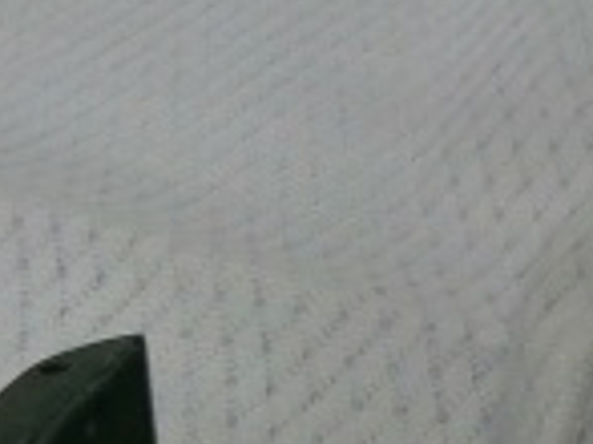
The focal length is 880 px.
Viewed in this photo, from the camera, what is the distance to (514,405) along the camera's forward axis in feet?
0.43

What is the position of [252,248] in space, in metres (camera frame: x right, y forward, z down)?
(-0.007, 0.154, 0.005)

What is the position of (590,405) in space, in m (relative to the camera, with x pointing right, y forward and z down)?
(0.045, 0.128, 0.028)

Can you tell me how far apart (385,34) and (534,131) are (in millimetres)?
38

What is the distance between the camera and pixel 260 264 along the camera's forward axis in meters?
0.15

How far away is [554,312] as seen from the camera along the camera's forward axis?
0.14 meters

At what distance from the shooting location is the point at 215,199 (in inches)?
6.34

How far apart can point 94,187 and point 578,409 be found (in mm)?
93

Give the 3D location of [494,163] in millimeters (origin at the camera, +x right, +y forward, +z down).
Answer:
(36, 158, -11)

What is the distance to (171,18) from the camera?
0.625 ft

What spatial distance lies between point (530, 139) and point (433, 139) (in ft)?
0.06

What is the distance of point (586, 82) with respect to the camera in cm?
16.6

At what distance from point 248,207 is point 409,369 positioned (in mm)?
43

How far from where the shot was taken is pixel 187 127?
0.17 metres

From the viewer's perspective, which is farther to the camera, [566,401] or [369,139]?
[369,139]

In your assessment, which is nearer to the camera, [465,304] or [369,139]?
[465,304]

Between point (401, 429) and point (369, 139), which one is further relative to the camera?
point (369, 139)

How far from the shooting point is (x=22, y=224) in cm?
16.3

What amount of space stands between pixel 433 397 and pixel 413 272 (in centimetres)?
2.3

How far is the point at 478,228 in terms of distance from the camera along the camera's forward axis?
0.15m
